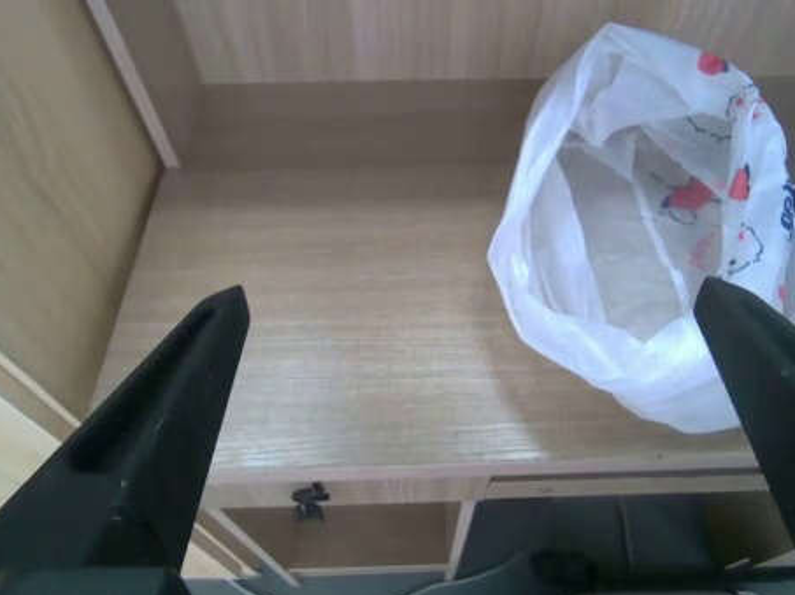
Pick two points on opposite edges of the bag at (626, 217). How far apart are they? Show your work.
Real size ≈ 21.5 cm
Edge pixels: (515, 178), (783, 272)
Apparent size = √((783 - 515)² + (272 - 178)²) = 284 px
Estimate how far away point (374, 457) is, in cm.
42.6
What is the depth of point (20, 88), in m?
0.40
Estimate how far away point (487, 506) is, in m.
1.13
